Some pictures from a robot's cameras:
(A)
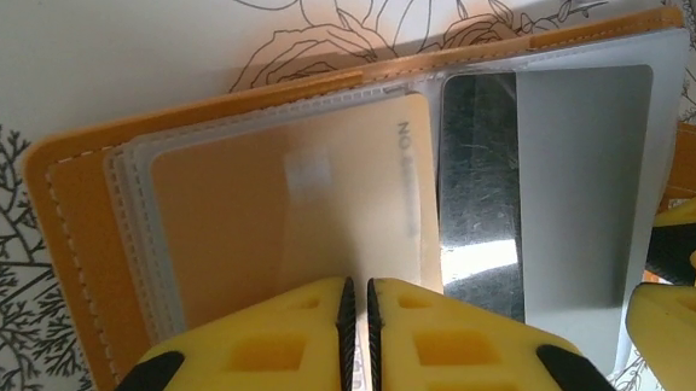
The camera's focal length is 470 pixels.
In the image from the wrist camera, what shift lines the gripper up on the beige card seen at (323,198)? 0.7 cm left, then 2.2 cm up
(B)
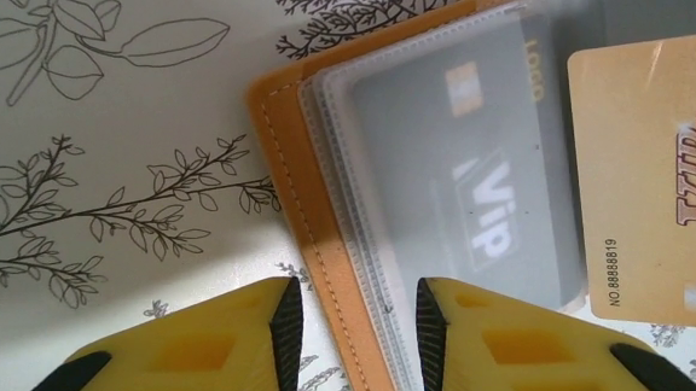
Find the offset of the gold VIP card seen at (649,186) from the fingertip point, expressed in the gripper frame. 7.4 cm right, then 0.6 cm up, then 3.1 cm forward
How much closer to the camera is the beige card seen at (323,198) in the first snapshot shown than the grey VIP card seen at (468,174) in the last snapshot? 2.9 cm
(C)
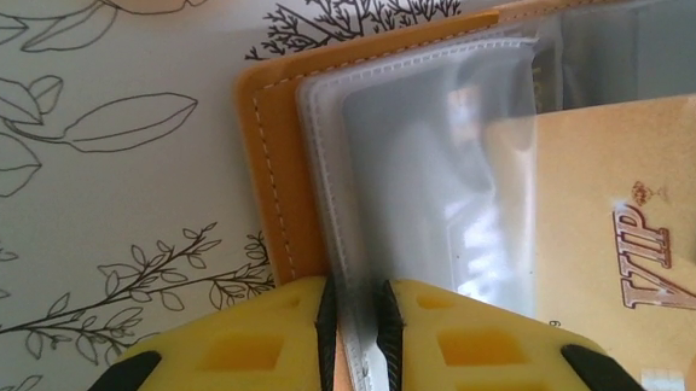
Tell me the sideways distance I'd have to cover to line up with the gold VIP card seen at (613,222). 5.6 cm right
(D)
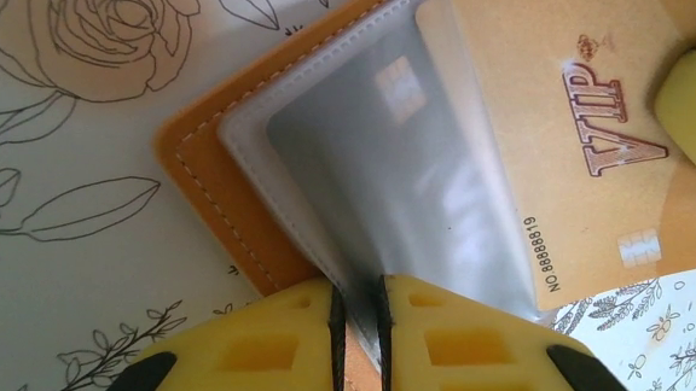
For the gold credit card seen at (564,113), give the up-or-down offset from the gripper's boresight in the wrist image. 3.3 cm up
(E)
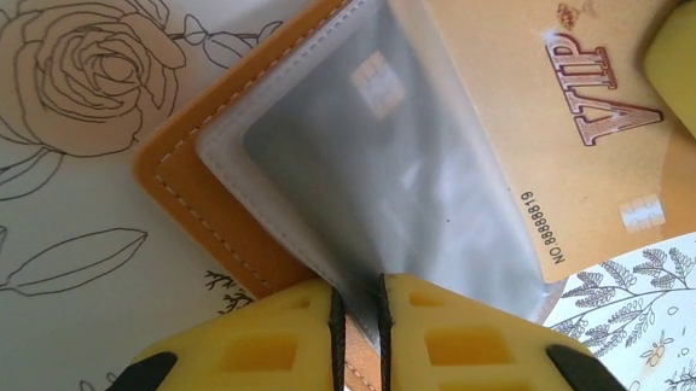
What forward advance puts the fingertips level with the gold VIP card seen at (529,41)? 1.7 cm
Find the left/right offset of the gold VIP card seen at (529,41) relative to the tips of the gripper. 3.1 cm right
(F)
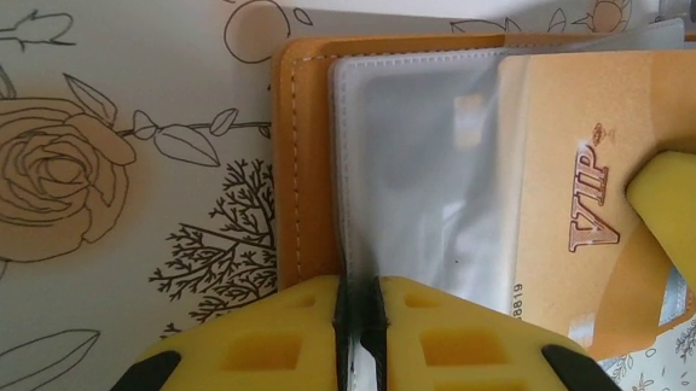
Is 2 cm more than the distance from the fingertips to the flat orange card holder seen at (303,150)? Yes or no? no
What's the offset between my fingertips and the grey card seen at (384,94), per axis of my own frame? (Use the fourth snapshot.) 0.4 cm right, then 3.8 cm up, then 1.4 cm forward
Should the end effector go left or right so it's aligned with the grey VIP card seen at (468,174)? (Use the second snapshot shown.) right
